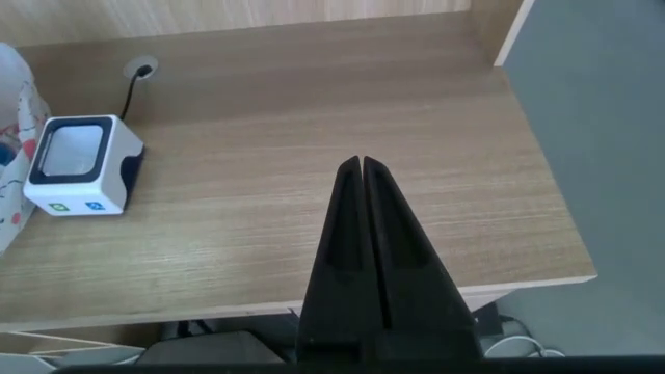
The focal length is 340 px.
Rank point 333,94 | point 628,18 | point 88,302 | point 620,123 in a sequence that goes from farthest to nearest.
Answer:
1. point 628,18
2. point 620,123
3. point 333,94
4. point 88,302

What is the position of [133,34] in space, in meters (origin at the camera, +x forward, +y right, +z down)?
(0.604, -0.355, -0.269)

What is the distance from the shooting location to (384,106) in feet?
1.69

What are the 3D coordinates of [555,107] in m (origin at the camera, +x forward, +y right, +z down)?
(1.484, 0.980, -0.342)

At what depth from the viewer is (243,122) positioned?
0.51 meters

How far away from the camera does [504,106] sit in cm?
50.8

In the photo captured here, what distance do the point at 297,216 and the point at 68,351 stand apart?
103.1 cm

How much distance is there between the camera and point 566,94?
1.52 metres

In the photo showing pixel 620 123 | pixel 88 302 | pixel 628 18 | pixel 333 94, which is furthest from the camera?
pixel 628 18

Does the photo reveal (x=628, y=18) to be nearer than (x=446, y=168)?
No

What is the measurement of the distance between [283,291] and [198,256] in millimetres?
112

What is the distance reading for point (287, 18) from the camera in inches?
23.63

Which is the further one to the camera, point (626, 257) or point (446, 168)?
point (626, 257)

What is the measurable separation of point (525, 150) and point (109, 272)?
558mm

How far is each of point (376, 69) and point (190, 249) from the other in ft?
1.28

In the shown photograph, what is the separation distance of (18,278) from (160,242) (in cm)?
16.6

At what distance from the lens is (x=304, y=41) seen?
595mm

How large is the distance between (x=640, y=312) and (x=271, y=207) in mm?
1265

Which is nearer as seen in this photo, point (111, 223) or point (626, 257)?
point (111, 223)

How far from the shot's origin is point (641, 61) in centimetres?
161.4

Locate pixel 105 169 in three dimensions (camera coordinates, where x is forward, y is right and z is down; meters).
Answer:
(0.405, -0.272, -0.019)

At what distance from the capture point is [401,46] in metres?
0.58

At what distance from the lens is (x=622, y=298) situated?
1077 mm
